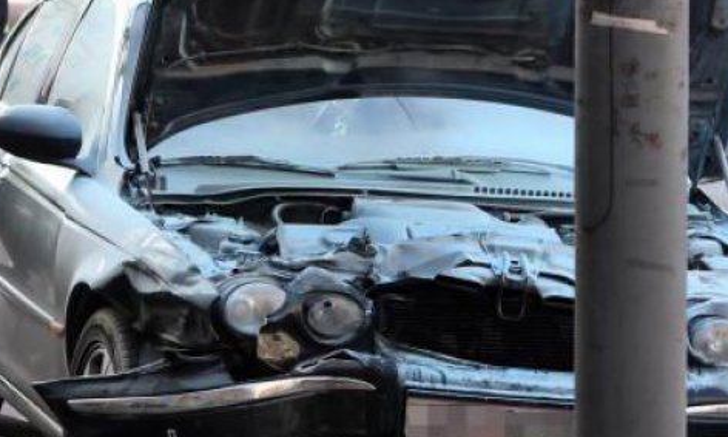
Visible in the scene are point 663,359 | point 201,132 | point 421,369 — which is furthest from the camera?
point 201,132

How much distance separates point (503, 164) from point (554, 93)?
15.2 inches

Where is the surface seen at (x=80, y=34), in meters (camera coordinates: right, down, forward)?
(-0.83, -0.54, 7.99)

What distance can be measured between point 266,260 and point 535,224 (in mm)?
784

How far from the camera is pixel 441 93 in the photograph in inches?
298

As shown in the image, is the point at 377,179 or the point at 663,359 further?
the point at 377,179

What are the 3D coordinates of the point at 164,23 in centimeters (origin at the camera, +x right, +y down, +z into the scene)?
(-53, -52, 729)

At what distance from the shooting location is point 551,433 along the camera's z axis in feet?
20.3

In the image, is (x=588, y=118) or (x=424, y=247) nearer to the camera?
(x=588, y=118)

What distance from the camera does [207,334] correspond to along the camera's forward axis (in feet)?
20.7

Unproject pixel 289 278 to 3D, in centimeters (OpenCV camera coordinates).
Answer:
(-18, 14, 640)

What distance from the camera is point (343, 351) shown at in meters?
6.19

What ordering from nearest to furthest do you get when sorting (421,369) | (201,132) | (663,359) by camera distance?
(663,359), (421,369), (201,132)

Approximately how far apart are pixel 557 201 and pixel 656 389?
1.96m

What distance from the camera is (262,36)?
7.43 metres

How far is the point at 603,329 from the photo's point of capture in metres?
5.26

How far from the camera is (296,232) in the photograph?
6704 mm

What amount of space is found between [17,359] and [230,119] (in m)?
0.90

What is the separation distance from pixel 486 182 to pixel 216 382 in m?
1.31

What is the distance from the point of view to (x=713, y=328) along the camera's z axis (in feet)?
20.9

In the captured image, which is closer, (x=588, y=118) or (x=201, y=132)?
(x=588, y=118)

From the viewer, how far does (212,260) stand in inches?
258

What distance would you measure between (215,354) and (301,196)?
90cm
